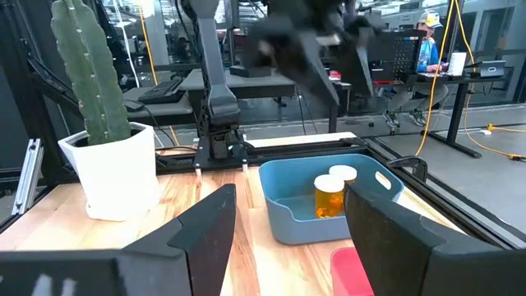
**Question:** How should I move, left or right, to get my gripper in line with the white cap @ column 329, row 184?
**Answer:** right

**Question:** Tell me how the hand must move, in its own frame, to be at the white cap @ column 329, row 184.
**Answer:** 84 mm to the right, 144 mm down and 276 mm forward

